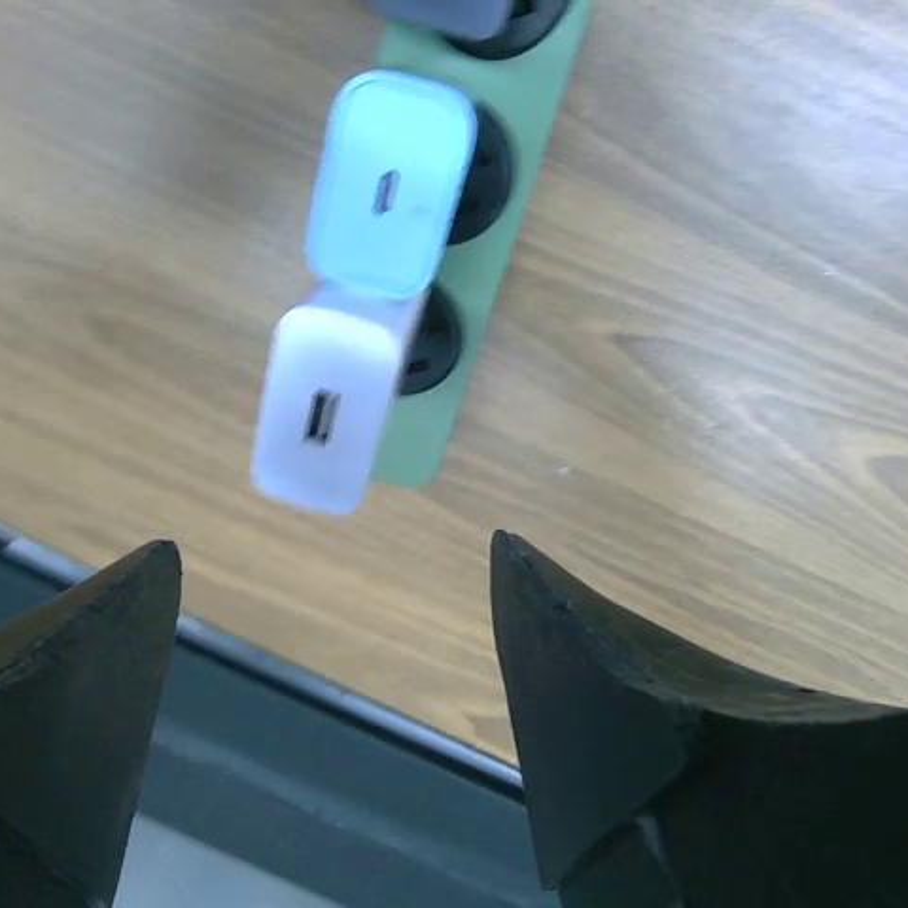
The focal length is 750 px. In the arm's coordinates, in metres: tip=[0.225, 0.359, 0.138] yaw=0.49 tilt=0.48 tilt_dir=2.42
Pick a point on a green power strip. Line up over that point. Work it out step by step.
Green power strip: pixel (521, 89)
Spot straight below the gripper: (348, 518)
Offset right in the picture ≈ 0.032 m
Offset up in the picture ≈ 0.086 m
Picture right, in the arm's axes = (cos(yaw), sin(yaw)) = (cos(0.49), sin(0.49)) = (0.882, 0.471)
Picture up, in the arm's axes = (-sin(yaw), cos(yaw)) = (-0.471, 0.882)
Move = offset right · picture right + offset up · picture up = 0.032 · (0.882, 0.471) + 0.086 · (-0.471, 0.882) = (-0.012, 0.091) m
Goal = tip + move = (0.225, 0.359) + (-0.012, 0.091) = (0.213, 0.450) m
Length of the move = √((-0.012)² + 0.091²) = 0.092 m
Already lined up (within 0.02 m)? 0.092 ≥ 0.02, so no
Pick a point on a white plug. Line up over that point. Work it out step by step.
White plug: pixel (341, 349)
Spot straight below the gripper: (348, 518)
Offset right in the picture ≈ 0.000 m
Offset up in the picture ≈ 0.038 m
Picture right, in the arm's axes = (cos(yaw), sin(yaw)) = (cos(0.49), sin(0.49)) = (0.882, 0.471)
Picture up, in the arm's axes = (-sin(yaw), cos(yaw)) = (-0.471, 0.882)
Move = offset right · picture right + offset up · picture up = 0.000 · (0.882, 0.471) + 0.038 · (-0.471, 0.882) = (-0.018, 0.034) m
Goal = tip + move = (0.225, 0.359) + (-0.018, 0.034) = (0.207, 0.393) m
Length of the move = √((-0.018)² + 0.034²) = 0.038 m
Already lined up (within 0.02 m)? 0.038 ≥ 0.02, so no
